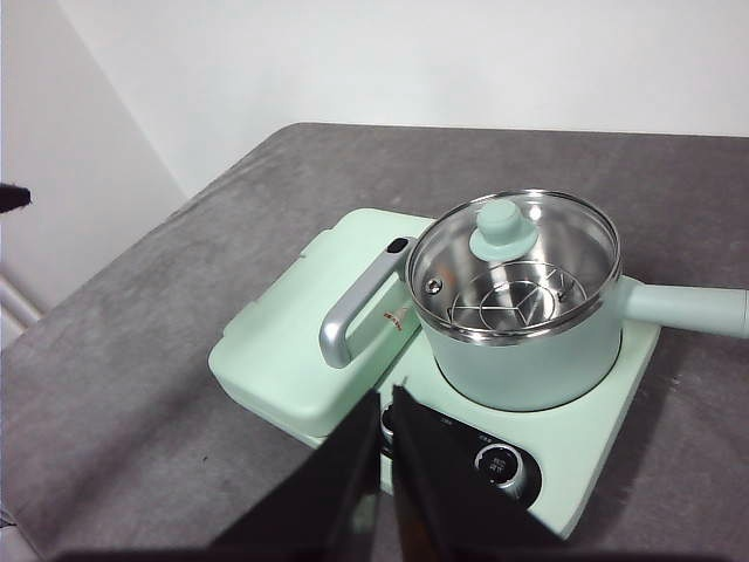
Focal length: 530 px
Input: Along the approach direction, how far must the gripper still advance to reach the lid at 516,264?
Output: That'd be 11 inches.
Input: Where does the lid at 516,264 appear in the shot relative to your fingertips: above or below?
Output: In the shot, the lid at 516,264 is above the fingertips.
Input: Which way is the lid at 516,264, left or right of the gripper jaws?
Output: Right for the lid at 516,264.
